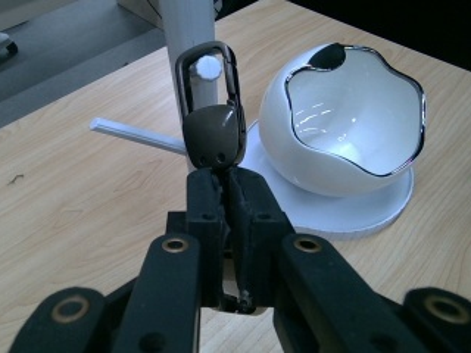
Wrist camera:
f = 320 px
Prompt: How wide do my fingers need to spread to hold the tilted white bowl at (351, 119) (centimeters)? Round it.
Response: around 12 cm

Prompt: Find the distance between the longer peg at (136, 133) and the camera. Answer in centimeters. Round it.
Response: around 16 cm

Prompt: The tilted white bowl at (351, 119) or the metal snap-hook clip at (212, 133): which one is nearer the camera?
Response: the metal snap-hook clip

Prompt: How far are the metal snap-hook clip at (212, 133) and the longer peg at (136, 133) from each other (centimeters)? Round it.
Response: around 6 cm

